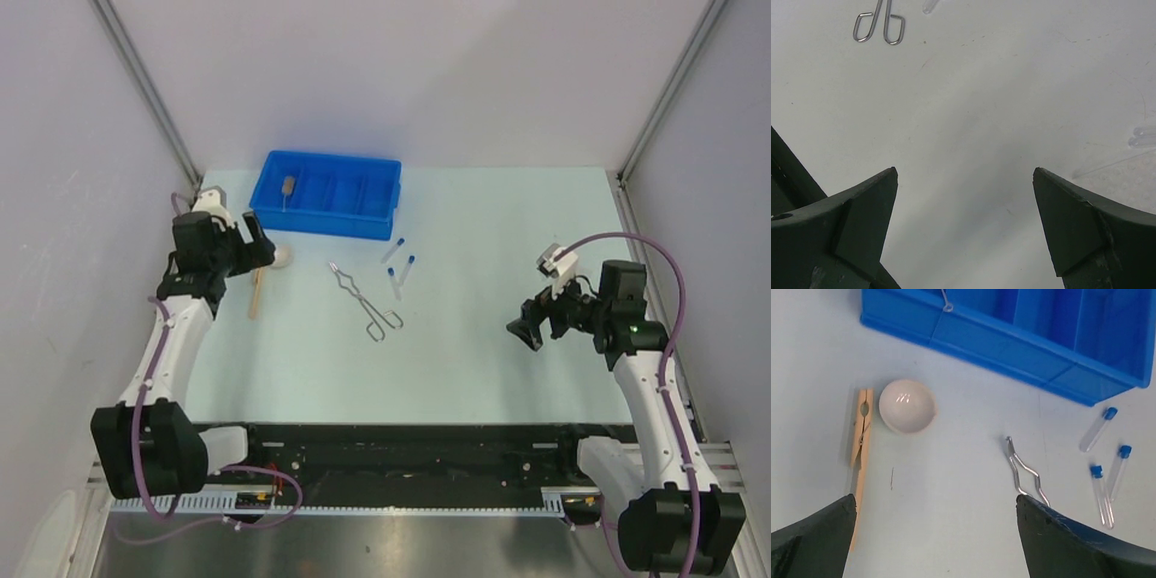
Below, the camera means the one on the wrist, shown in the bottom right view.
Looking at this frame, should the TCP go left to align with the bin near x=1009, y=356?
no
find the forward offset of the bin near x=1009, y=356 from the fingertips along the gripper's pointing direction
23.4 centimetres
